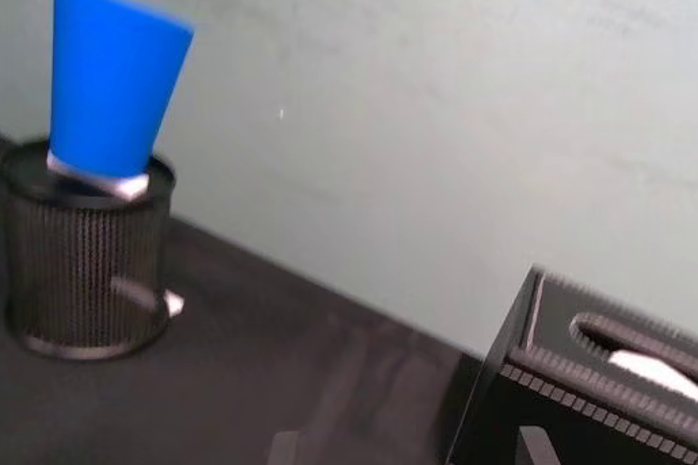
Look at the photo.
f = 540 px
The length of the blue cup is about 3.4 inches.
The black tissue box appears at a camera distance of 9.9 inches.
